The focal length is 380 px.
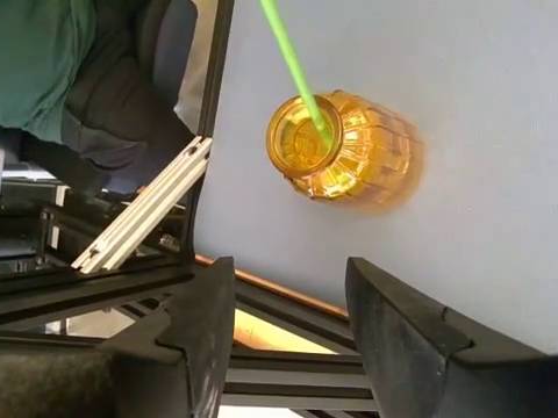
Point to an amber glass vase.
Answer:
[345, 146]

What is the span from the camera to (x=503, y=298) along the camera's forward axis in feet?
0.702

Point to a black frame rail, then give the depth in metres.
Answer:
(30, 292), 0.212 metres

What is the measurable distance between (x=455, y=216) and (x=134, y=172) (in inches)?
26.40

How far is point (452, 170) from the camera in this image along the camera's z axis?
0.227m

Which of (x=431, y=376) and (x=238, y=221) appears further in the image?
(x=238, y=221)

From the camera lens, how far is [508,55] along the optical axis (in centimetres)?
21.3

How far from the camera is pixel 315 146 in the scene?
0.158 meters

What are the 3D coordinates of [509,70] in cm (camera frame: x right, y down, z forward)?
(12.7, -7.7, 21.3)

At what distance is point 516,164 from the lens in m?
0.211

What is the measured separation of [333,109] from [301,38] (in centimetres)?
15.1

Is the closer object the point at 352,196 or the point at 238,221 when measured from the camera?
the point at 352,196

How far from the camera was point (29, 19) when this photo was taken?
0.572m

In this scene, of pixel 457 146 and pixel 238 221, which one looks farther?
pixel 238 221

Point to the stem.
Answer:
[293, 58]

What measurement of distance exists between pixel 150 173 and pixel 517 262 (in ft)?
2.248

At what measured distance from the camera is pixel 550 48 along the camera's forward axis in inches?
8.02

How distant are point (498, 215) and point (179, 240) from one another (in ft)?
0.794

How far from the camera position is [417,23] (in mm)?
237

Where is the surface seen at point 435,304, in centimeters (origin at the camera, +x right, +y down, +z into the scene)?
(3.1, 1.9, 7.6)
